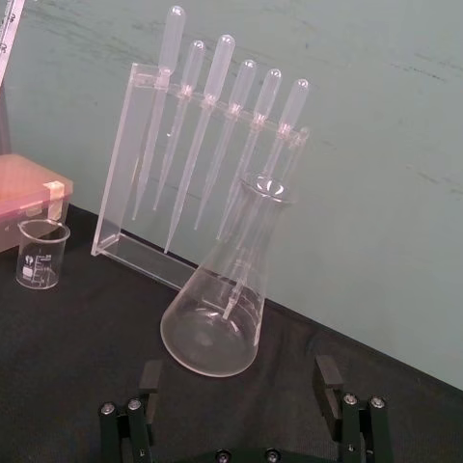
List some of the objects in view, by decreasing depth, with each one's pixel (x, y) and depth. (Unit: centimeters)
clear acrylic pipette rack: [181, 149]; 42.5 cm
clear plastic pipette: [193, 65]; 32.3 cm
glass erlenmeyer flask: [212, 326]; 31.4 cm
clear plastic pipette: [245, 78]; 31.1 cm
clear plastic pipette: [225, 46]; 30.6 cm
clear plastic pipette: [270, 86]; 30.5 cm
clear plastic pipette: [295, 102]; 30.5 cm
clear plastic pipette: [176, 16]; 30.5 cm
small glass beaker: [42, 241]; 30.2 cm

